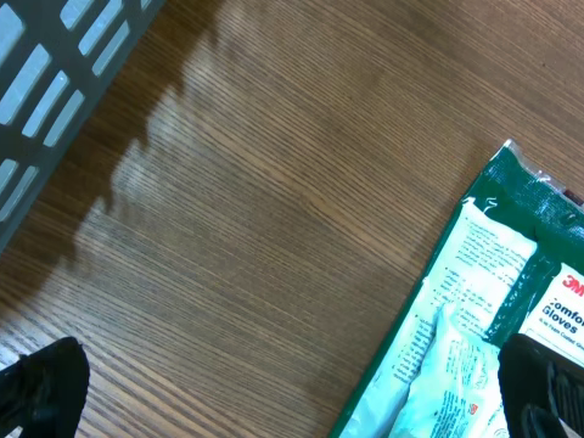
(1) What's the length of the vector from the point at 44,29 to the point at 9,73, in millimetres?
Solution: About 17 mm.
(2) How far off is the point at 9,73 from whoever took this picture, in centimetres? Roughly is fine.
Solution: About 11 cm.
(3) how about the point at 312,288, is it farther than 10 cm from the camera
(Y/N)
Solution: Y.
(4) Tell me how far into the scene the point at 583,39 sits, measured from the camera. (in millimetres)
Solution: About 271 mm.
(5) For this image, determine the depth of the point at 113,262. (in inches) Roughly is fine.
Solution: About 8 in.
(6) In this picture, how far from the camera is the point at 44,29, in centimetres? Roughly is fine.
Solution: About 11 cm.
